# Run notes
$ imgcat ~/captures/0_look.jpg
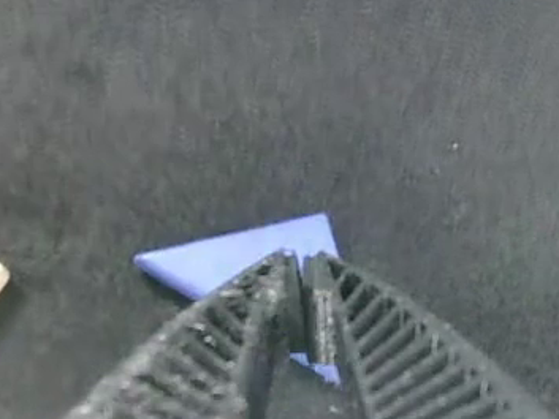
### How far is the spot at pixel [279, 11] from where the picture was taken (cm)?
about 21.2 cm

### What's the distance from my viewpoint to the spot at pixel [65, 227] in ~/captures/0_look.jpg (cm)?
about 18.4 cm

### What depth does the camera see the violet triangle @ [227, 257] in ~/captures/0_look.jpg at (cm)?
about 17.7 cm

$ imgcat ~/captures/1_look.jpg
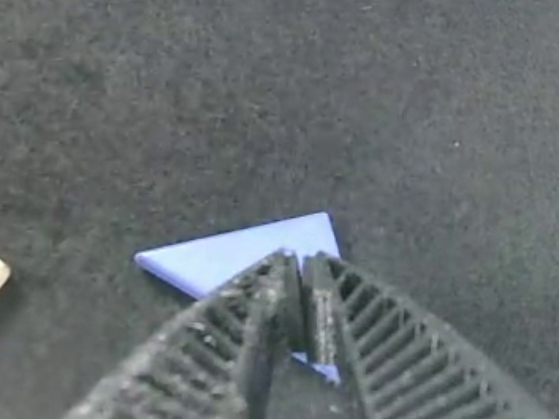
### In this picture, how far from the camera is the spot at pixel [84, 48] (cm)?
about 20.1 cm

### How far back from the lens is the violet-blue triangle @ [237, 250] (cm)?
about 17.8 cm

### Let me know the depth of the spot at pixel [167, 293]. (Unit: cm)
about 18.0 cm

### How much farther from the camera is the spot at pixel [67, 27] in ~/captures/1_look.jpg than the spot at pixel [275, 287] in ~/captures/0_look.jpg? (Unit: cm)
7.6 cm

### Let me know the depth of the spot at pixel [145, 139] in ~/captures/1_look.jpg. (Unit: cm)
about 19.4 cm

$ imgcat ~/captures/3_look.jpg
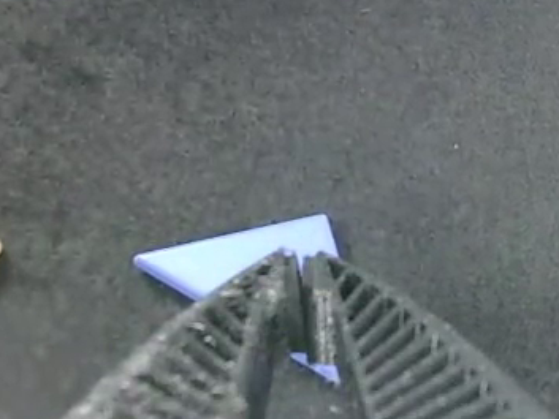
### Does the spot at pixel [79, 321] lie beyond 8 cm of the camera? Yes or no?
yes

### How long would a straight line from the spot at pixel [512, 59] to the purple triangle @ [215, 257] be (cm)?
about 11.3 cm

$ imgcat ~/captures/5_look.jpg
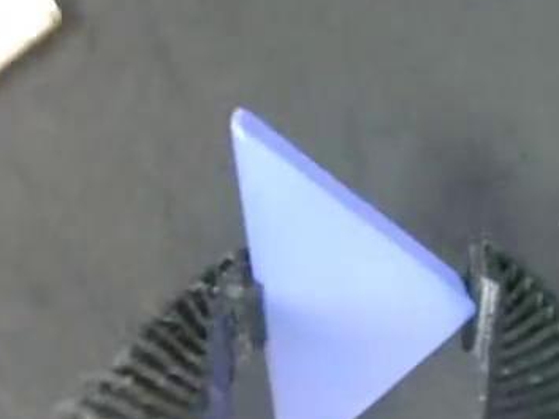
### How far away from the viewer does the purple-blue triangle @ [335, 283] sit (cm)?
about 12.0 cm

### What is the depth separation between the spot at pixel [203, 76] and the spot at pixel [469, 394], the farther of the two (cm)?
about 3.9 cm

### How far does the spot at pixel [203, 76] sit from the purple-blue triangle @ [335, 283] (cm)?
about 6.9 cm

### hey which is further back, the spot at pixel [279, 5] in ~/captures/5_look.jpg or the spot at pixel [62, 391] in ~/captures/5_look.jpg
the spot at pixel [62, 391] in ~/captures/5_look.jpg

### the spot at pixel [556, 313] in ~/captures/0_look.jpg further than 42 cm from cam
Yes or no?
no

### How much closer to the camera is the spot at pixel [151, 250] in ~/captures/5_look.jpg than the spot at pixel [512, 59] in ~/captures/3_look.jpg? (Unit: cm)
3.4 cm

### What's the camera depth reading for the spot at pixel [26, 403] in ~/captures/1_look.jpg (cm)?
about 16.9 cm

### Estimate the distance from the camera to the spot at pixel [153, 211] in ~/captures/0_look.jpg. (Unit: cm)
about 18.7 cm

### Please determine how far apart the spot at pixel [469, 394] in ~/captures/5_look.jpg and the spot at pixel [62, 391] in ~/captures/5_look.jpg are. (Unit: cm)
about 11.1 cm

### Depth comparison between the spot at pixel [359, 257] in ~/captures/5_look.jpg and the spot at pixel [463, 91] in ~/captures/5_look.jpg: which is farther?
the spot at pixel [463, 91] in ~/captures/5_look.jpg

